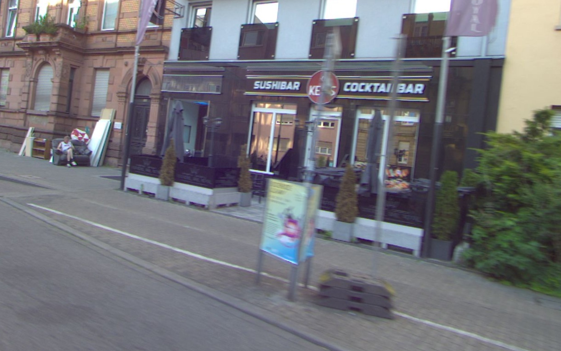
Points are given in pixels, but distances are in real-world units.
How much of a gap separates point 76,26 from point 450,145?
610 inches

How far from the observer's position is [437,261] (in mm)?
8632

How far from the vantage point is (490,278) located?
7915 millimetres

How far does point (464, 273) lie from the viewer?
8037 mm

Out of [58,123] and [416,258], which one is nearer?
[416,258]

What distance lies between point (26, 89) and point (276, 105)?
1245 cm

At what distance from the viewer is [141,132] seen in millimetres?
18014

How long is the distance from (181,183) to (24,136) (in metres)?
12.3

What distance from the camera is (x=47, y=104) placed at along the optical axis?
19166mm

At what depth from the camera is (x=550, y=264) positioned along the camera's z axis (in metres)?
7.99

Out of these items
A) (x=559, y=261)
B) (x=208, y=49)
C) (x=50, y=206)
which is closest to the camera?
(x=559, y=261)

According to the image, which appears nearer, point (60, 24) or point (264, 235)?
point (264, 235)

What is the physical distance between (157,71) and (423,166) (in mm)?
10349

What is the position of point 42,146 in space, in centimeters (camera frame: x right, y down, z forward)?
(-1036, -121, 1859)

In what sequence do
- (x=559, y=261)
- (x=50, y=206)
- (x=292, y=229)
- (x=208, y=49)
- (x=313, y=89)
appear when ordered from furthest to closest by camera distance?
(x=208, y=49) > (x=313, y=89) > (x=50, y=206) > (x=559, y=261) > (x=292, y=229)

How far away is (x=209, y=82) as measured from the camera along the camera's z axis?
631 inches

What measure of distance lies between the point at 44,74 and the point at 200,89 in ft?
28.1

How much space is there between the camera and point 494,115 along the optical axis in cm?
1198

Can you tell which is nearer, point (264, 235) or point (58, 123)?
point (264, 235)

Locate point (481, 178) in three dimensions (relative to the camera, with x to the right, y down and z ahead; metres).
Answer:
(4.15, 0.04, 10.11)

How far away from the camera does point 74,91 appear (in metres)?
19.2

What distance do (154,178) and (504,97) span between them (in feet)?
29.9

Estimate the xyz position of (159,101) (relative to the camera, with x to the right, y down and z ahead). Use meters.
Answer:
(-4.72, -2.74, 17.09)
